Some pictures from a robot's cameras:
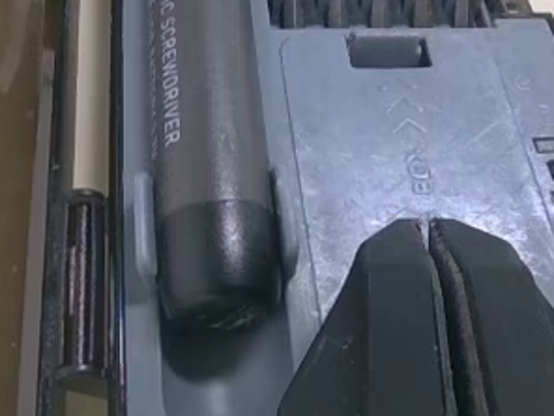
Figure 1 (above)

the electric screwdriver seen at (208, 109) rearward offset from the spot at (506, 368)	4.1 centimetres.
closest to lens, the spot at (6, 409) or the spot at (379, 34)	The spot at (6, 409).
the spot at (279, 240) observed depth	10.1 centimetres.
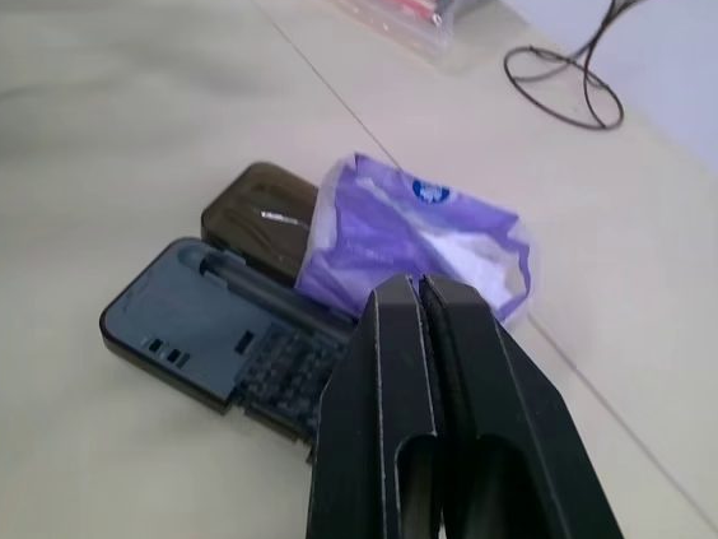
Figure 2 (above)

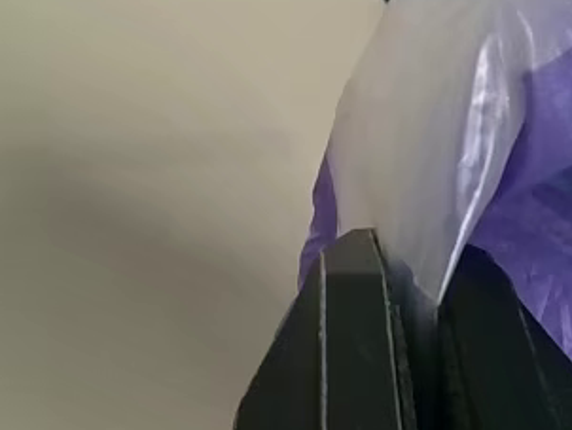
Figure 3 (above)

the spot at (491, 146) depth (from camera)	7.5 centimetres.
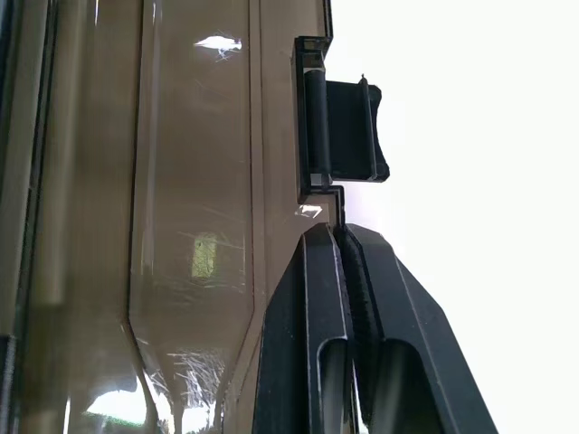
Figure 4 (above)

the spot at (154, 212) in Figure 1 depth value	10.3 centimetres.
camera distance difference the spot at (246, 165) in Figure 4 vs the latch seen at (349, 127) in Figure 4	2.4 centimetres.
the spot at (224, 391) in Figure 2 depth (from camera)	23.4 centimetres.
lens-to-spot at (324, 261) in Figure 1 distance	10.1 centimetres.
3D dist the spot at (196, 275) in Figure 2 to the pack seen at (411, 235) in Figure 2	11.9 centimetres.
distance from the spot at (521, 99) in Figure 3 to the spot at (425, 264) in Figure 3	2.0 centimetres.
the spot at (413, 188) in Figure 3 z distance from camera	7.8 centimetres.
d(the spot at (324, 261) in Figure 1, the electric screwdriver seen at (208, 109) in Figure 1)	2.7 centimetres.
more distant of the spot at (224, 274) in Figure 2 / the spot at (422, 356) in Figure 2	The spot at (224, 274) in Figure 2.
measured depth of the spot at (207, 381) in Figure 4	10.4 centimetres.
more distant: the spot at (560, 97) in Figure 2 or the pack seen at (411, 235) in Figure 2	The spot at (560, 97) in Figure 2.
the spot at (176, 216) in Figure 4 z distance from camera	11.8 centimetres.
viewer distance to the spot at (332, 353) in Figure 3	6.5 centimetres.
